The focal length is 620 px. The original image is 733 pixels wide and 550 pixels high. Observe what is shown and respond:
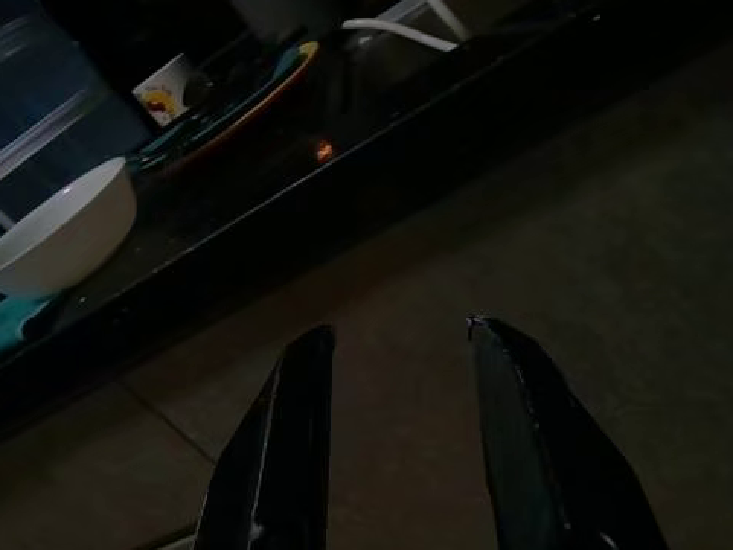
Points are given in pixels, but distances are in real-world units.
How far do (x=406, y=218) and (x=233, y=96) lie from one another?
283 mm

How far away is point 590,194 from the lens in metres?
0.40

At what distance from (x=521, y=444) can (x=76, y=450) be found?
54.4 cm

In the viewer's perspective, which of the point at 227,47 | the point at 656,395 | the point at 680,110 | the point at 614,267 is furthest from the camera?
the point at 227,47

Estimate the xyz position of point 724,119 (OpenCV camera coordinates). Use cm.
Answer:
(21.9, -9.6, 37.5)

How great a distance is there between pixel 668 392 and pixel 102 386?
17.76 inches

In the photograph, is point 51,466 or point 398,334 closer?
point 398,334

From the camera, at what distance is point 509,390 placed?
8.7cm

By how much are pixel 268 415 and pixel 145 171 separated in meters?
0.49

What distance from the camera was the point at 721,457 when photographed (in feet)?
1.78

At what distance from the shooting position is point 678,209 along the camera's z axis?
408mm

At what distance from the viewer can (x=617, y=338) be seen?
0.47 metres

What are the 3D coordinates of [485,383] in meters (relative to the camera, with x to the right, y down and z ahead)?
(0.019, 0.017, 0.099)

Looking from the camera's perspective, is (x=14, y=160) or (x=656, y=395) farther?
(x=14, y=160)

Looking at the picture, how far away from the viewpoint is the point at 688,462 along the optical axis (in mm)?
547

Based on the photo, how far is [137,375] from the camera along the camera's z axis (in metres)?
0.48

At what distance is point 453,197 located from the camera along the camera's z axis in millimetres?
401

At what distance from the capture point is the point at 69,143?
0.77 m

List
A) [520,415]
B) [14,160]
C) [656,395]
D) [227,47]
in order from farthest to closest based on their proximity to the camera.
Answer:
1. [227,47]
2. [14,160]
3. [656,395]
4. [520,415]

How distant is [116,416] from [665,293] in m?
0.44

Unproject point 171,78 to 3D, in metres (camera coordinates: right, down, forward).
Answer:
(-0.252, -0.255, 0.781)

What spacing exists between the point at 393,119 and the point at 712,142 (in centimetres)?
20.2

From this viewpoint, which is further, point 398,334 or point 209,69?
point 209,69
